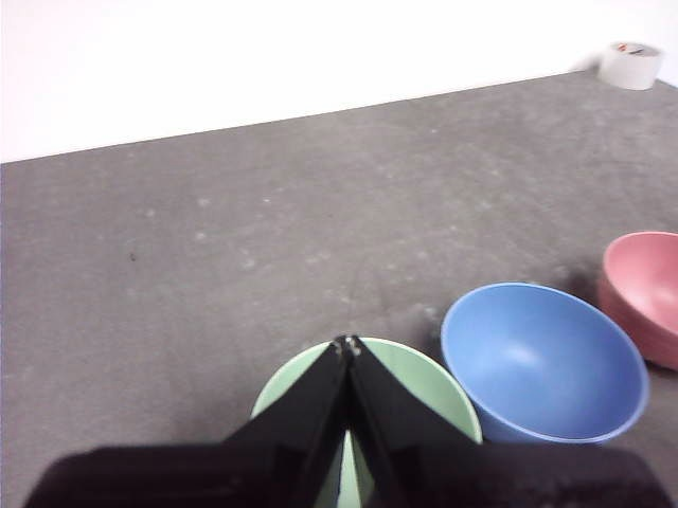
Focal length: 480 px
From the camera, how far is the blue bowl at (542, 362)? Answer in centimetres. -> Maybe 42.6 cm.
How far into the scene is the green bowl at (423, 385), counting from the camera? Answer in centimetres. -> About 35.6 cm from the camera.
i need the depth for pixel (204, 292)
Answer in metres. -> I'd estimate 0.506 m.
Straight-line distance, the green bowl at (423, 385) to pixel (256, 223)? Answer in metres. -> About 0.325 m, straight-line.
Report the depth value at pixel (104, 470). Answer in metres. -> 0.054 m.
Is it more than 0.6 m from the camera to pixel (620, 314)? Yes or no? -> No
